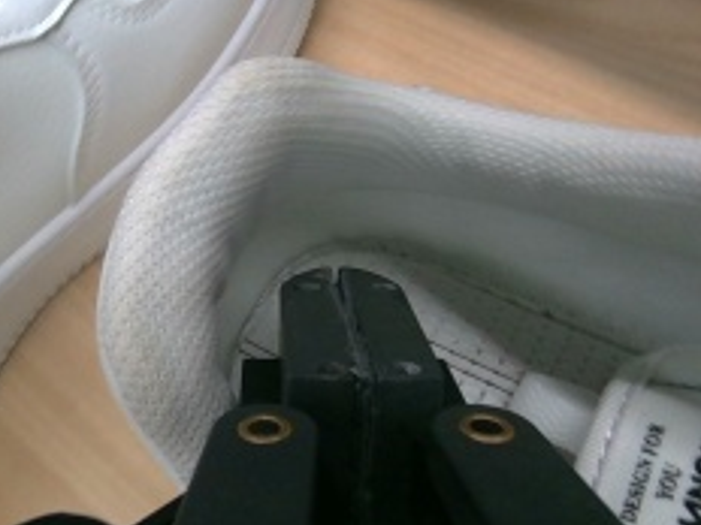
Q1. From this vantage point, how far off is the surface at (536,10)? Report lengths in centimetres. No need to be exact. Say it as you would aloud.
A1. Twenty-one centimetres.

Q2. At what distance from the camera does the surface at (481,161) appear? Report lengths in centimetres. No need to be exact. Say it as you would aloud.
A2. Ten centimetres.

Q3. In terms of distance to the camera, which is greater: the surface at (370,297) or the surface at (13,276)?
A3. The surface at (13,276).

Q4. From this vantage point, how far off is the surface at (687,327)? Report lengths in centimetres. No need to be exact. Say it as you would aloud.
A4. Twelve centimetres.

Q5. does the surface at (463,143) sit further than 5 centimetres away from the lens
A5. Yep.

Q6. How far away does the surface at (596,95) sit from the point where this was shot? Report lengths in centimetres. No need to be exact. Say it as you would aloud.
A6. Nineteen centimetres.

